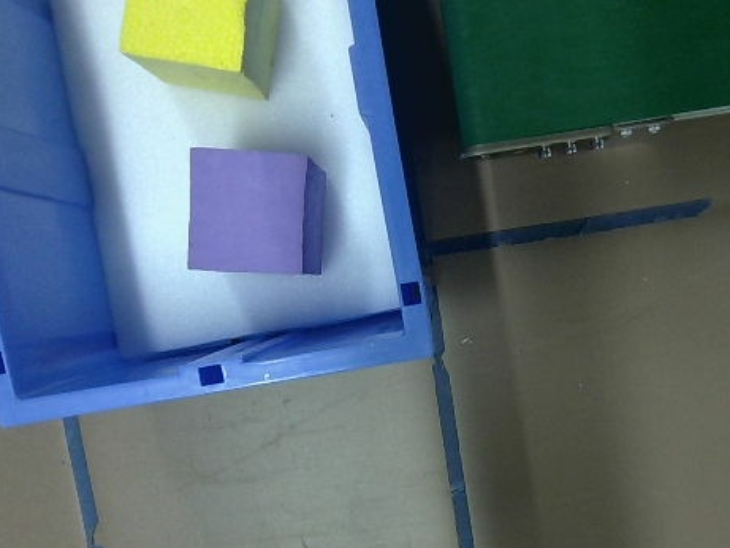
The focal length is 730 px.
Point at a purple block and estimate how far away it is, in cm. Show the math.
Location: (255, 200)
Edge pixels: (191, 208), (320, 215)
Size in pixels = √((320 − 191)² + (215 − 208)²) = 129 px
Real size ≈ 6.6 cm
Depth = focal length × real size / size in pixels = 730 × 6.6 / 129 = 37.3 cm
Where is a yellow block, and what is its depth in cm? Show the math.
Location: (203, 30)
Edge pixels: (124, 16), (276, 38)
Size in pixels = √((276 − 124)² + (38 − 16)²) = 154 px
Real size ≈ 7.8 cm
Depth = focal length × real size / size in pixels = 730 × 7.8 / 154 = 37.0 cm
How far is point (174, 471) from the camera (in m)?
0.48
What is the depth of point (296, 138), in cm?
42.1
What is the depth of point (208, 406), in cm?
47.7
